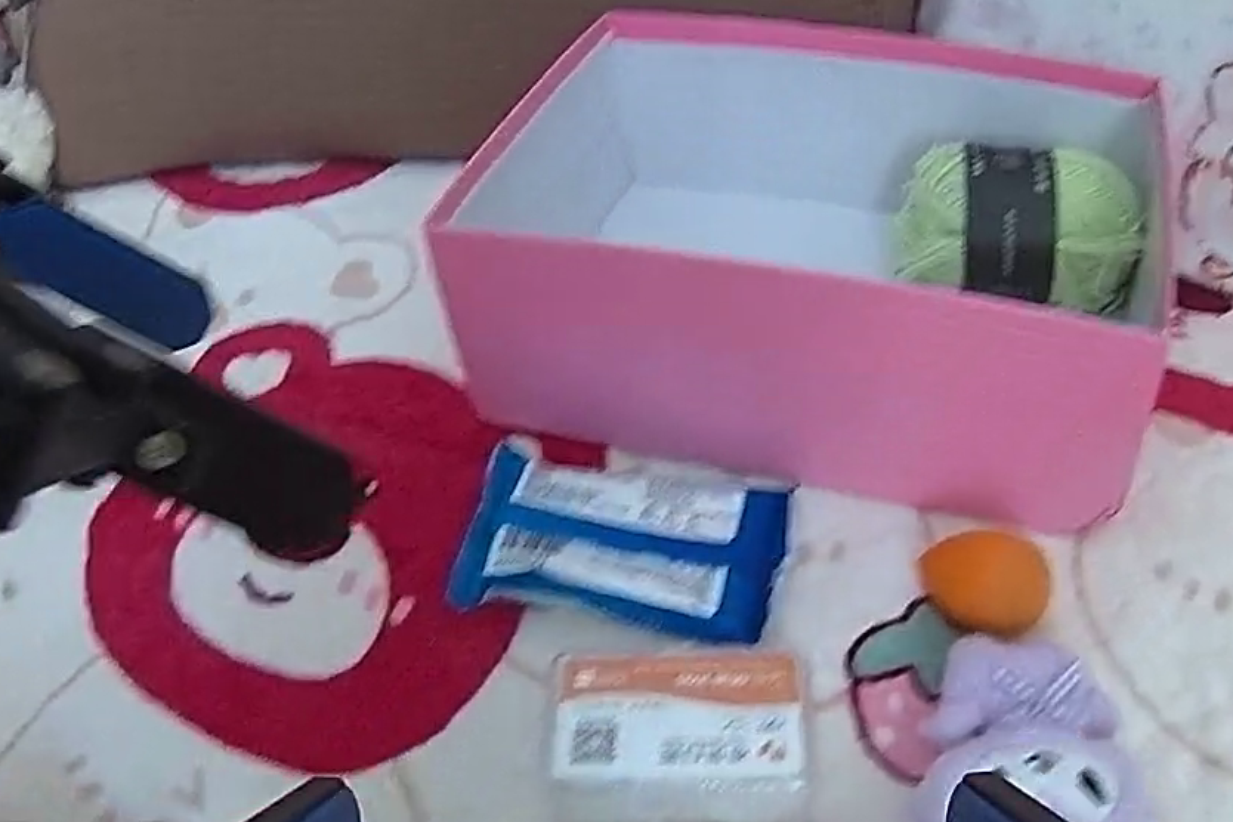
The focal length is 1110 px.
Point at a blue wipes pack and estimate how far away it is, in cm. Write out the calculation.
Pixel: (673, 552)
Opposite edges: (473, 523), (776, 573)
Apparent size = √((776 - 473)² + (573 - 523)²) = 307 px
Physical size ≈ 12.1 cm
Depth = focal length · physical size / apparent size = 1110 · 12.1 / 307 = 43.7 cm
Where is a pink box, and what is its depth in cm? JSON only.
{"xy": [664, 252], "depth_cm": 38.2}
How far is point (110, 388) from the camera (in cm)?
12.9
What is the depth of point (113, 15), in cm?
62.1
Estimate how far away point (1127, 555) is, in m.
0.412
